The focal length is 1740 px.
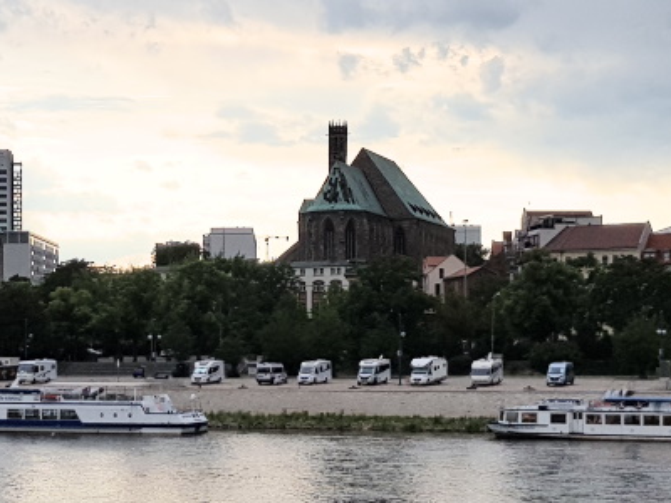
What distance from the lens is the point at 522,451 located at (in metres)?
75.2

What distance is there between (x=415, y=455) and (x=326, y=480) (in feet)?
31.4

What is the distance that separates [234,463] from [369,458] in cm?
567

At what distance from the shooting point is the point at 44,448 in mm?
79179

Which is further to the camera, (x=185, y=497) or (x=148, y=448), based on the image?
(x=148, y=448)

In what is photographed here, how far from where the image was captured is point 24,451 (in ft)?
253

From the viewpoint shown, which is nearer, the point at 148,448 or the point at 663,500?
the point at 663,500

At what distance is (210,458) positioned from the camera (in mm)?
72516

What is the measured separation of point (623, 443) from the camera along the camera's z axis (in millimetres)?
80641

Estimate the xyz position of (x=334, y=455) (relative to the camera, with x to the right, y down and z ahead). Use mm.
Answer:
(-40, 8580, 73153)

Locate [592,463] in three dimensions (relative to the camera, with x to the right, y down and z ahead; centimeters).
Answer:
(1037, 856, 7061)

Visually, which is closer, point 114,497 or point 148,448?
point 114,497

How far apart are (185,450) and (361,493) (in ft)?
59.7

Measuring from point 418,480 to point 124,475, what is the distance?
11760 mm

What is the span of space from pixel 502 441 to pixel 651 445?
264 inches

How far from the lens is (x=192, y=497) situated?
60.3 metres

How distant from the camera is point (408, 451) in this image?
74438 mm

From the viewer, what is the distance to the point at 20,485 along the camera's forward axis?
63.8 meters

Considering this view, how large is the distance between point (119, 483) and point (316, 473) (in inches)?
296

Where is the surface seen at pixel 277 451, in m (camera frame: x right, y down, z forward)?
(-2.51, 8.68, 75.09)

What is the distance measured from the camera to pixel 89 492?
62134 mm
